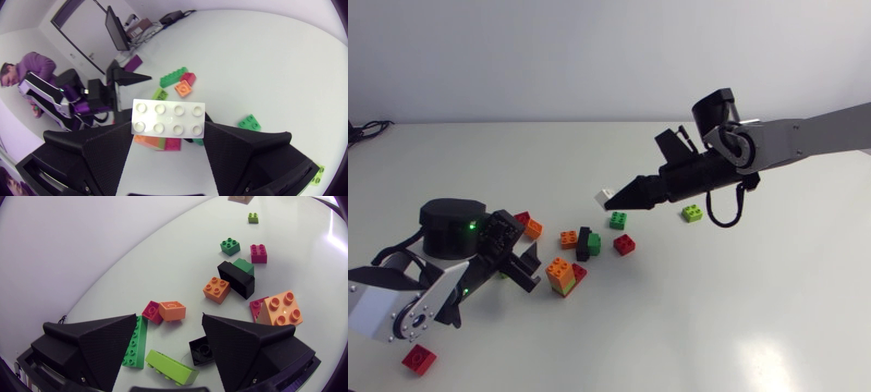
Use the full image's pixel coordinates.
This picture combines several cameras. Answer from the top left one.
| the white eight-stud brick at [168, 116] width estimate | 3 cm. |
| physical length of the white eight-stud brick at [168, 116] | 7 cm. |
